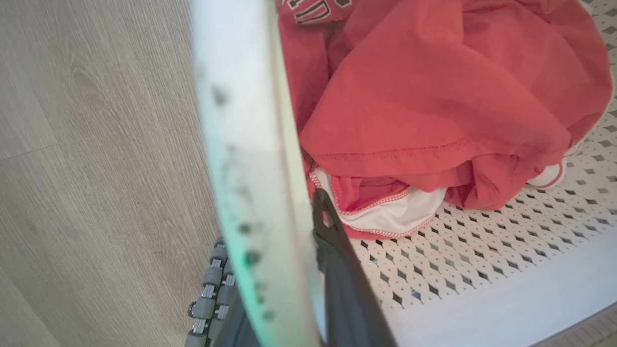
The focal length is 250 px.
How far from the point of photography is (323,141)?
0.146m

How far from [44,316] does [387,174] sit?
63.9 cm

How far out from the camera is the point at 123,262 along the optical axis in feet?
1.336

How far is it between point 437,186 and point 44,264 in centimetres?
59.2

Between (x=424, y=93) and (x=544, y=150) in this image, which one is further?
(x=544, y=150)

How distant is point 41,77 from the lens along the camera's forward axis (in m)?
0.310

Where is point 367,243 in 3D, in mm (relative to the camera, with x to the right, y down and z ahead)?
(45, 54, 189)

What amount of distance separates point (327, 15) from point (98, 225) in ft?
1.496

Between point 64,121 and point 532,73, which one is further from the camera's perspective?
point 64,121

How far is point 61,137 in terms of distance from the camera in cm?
33.6

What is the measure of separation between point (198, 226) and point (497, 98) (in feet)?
1.363

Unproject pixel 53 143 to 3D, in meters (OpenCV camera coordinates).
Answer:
(-0.365, -0.042, 0.337)

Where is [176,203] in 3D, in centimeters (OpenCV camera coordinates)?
(-20.8, 4.8, 38.8)

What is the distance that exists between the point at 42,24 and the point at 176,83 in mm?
182

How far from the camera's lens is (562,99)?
15.6cm

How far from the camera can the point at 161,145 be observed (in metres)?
0.359

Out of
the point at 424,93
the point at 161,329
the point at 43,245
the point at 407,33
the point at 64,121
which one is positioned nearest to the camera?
the point at 407,33

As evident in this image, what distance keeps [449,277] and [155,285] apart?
0.465 metres

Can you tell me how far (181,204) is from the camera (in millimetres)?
390

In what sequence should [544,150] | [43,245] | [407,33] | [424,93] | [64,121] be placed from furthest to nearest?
[43,245] > [64,121] > [544,150] > [424,93] > [407,33]

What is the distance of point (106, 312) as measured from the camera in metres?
0.433

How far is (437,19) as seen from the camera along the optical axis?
10.2 cm
